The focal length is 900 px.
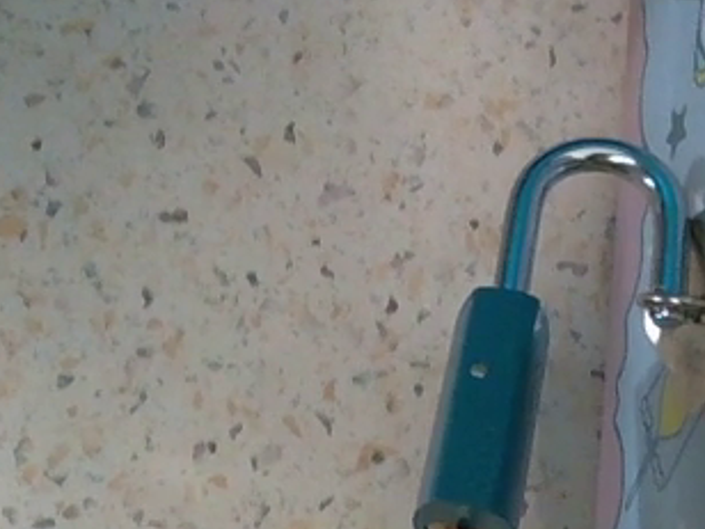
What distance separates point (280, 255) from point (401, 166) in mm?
24

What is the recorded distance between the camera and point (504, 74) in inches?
5.67

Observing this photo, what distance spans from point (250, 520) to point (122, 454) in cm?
2.1

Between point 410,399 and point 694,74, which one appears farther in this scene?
point 410,399

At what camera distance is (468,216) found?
14.1 cm

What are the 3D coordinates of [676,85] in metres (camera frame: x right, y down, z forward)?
(0.042, -0.023, 0.113)

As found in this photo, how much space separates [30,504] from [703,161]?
0.341ft

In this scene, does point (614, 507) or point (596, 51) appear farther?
point (596, 51)

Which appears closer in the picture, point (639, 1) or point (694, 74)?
point (694, 74)

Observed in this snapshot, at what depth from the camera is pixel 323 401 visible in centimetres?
13.6

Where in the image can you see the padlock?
[484, 413]

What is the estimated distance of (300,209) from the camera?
14.0 centimetres

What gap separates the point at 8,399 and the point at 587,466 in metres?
0.09

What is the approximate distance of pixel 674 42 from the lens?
0.384 feet

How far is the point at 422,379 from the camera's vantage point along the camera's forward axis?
137 millimetres

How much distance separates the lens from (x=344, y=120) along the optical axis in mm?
142

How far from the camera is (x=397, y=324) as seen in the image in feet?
0.45

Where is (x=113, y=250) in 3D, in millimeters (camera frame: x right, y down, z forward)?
(-36, -2, 138)
